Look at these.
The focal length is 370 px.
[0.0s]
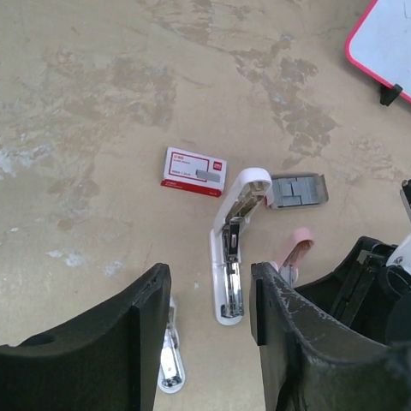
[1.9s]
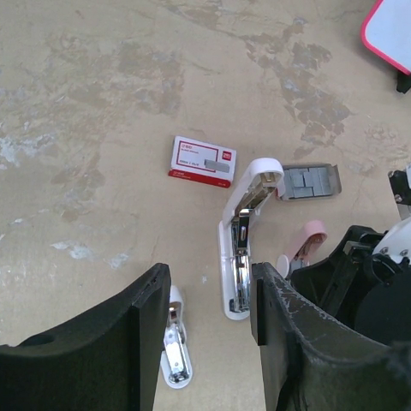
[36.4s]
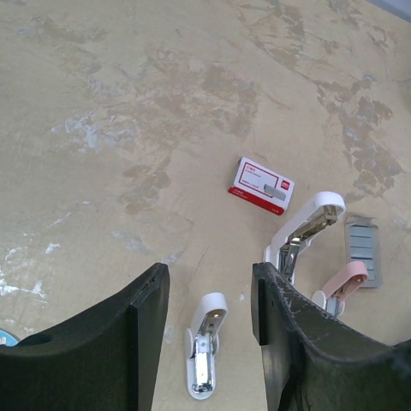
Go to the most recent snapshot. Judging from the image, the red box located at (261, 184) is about 6.8 cm long.
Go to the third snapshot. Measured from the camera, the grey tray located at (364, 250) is 44.9 cm away.
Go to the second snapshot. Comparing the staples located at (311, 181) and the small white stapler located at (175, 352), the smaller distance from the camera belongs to the small white stapler.
